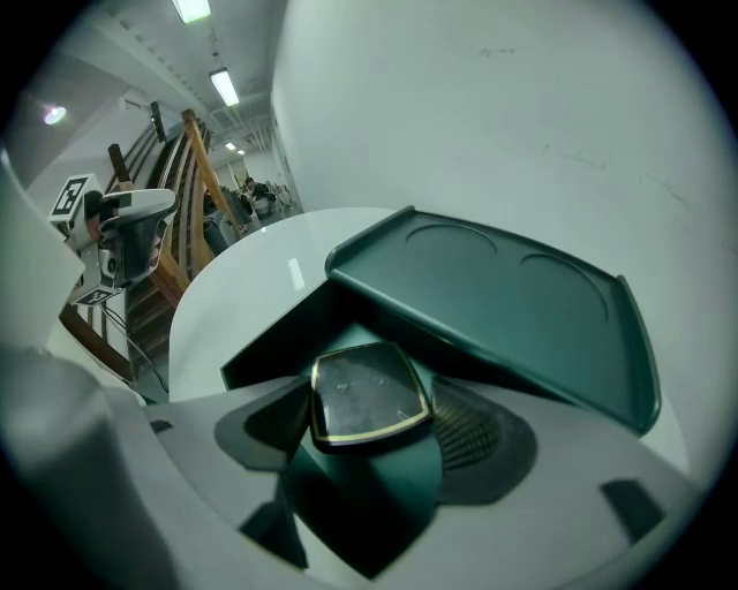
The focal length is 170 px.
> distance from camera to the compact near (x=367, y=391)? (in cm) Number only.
8.7
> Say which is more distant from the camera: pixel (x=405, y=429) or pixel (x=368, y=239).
pixel (x=368, y=239)
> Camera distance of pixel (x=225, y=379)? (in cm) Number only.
9.1
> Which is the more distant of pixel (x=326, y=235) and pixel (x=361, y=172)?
pixel (x=361, y=172)
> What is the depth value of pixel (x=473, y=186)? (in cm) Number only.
26.1
